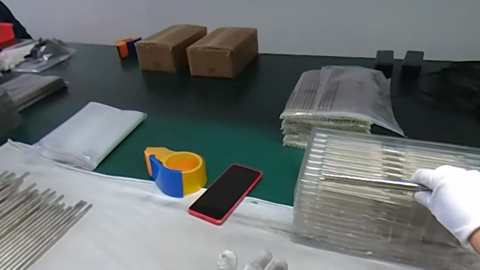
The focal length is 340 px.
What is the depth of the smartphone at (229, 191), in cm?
67.7
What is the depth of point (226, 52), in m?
1.18
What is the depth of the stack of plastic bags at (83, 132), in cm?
89.2
